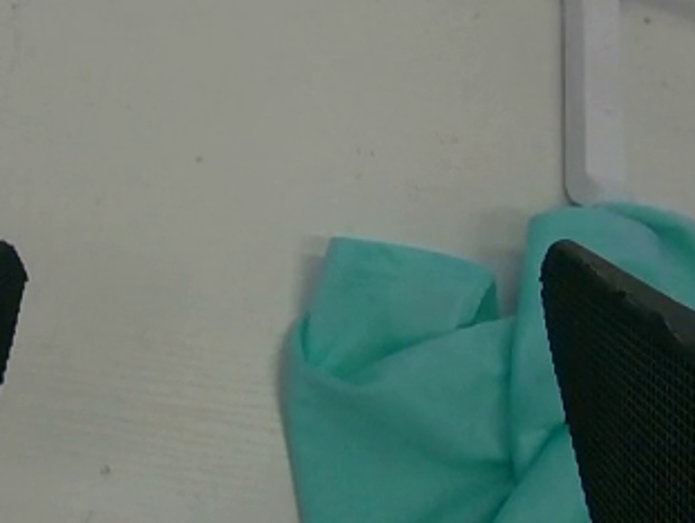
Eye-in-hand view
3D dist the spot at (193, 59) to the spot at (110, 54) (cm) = 4.3
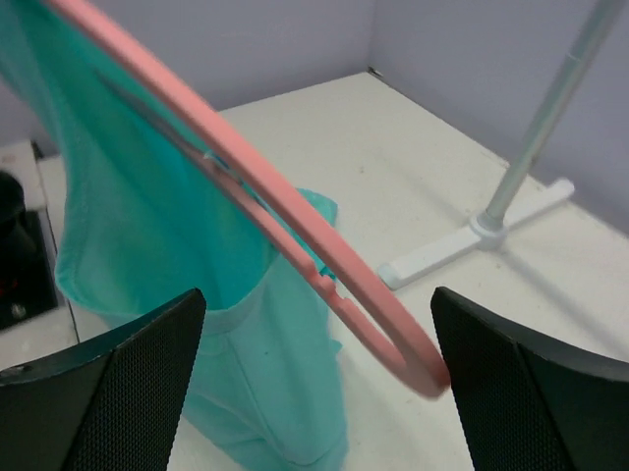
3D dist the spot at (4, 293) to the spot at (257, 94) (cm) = 60.1
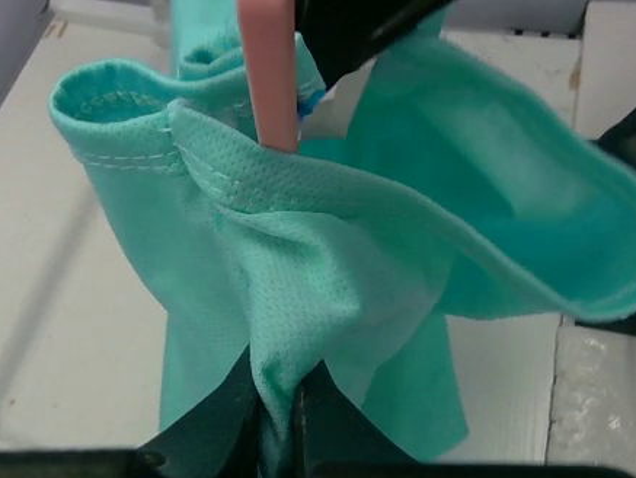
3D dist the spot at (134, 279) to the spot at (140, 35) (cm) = 36.5
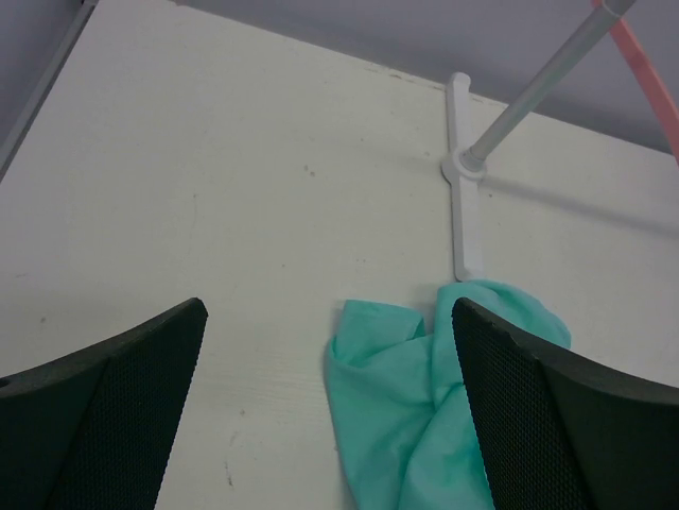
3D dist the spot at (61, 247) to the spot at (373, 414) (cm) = 33.9
